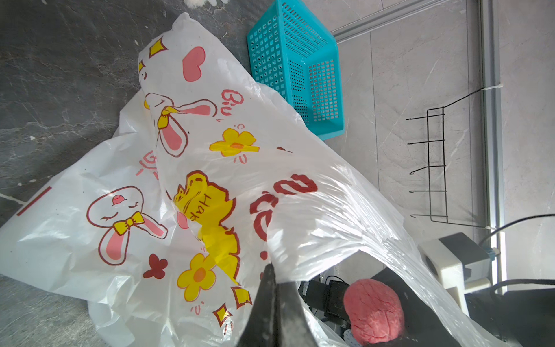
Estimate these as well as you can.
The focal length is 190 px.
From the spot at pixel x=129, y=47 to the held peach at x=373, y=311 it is 39.3 cm.
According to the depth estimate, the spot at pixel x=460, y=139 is 60.6 cm from the camera.
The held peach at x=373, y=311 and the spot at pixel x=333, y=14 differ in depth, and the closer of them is the held peach at x=373, y=311.
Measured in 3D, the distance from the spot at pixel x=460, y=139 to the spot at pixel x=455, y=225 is 26.2 cm.
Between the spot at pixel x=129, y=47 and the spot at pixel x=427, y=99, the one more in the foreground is the spot at pixel x=129, y=47.
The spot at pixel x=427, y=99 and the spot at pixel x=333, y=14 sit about 40.7 cm from each other.
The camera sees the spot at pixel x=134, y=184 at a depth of 20.6 cm.
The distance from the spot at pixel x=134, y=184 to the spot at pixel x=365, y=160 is 75.3 cm.
